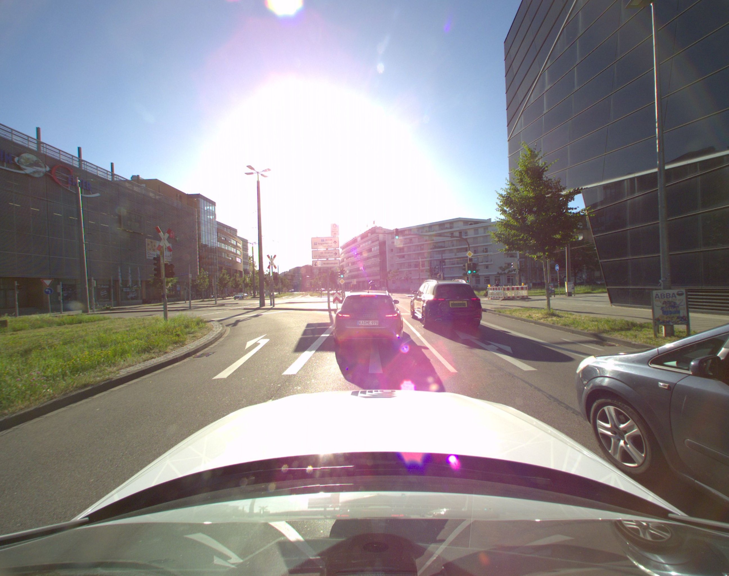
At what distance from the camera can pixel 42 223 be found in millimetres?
37934

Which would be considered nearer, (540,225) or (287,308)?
(540,225)

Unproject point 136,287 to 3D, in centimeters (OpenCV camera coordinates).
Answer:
(-4584, 11, 5368)

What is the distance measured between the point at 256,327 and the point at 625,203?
1766 cm

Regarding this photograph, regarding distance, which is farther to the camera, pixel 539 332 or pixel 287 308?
pixel 287 308

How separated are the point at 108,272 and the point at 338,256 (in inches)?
2034

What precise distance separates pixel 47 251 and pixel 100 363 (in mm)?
51813

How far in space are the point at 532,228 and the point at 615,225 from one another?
5286mm

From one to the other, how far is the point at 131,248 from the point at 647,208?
6934 centimetres

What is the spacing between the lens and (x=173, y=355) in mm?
6622

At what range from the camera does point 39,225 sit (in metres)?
37.5

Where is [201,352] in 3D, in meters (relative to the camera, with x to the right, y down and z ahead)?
(-4.49, 1.75, 7.30)

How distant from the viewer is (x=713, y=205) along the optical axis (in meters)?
9.45

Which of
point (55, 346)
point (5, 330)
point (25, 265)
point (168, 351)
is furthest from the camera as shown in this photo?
point (25, 265)

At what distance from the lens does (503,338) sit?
7992mm

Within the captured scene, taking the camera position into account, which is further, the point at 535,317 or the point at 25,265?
the point at 25,265

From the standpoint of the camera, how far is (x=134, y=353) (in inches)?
264

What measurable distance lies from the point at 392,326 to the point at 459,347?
5.83 feet

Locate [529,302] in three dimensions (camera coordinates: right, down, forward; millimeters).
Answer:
(10476, 1063, 17919)

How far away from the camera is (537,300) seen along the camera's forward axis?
1887 cm

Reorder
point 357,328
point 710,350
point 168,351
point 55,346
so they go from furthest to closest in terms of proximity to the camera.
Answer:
point 55,346 > point 168,351 > point 357,328 > point 710,350

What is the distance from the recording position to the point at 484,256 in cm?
7933

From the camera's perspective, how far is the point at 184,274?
91.0 ft
